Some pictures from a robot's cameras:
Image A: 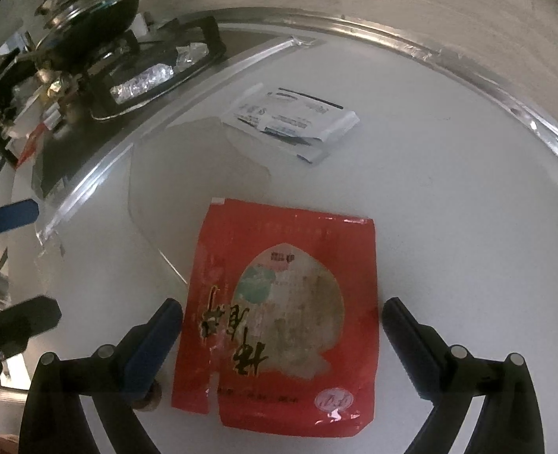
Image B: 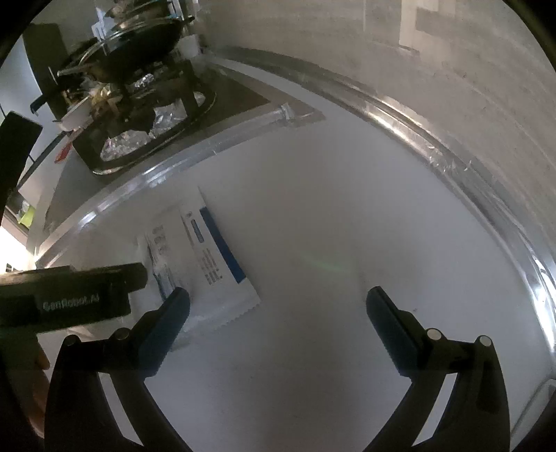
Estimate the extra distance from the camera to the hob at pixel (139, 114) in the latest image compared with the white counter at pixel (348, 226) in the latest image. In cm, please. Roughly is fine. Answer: 7 cm, approximately.
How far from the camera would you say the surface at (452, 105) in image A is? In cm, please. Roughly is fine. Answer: It's 18 cm away.
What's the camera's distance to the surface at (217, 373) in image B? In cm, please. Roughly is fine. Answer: Looks like 10 cm.
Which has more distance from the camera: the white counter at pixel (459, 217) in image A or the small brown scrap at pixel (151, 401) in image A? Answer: the white counter
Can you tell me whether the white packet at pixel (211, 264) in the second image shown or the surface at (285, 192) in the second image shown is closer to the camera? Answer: The nearer one is the white packet at pixel (211, 264) in the second image shown.
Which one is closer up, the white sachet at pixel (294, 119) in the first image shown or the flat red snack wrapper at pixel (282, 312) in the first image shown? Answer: The closer one is the flat red snack wrapper.
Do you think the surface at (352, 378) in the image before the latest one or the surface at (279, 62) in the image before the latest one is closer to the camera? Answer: The surface at (352, 378) in the image before the latest one is closer.
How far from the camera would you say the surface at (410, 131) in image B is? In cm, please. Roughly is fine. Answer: The camera is 17 cm from the surface at (410, 131) in image B.
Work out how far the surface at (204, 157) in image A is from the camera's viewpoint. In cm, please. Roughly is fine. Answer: Maybe 17 cm.
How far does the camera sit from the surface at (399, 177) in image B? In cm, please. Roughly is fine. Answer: 16 cm.
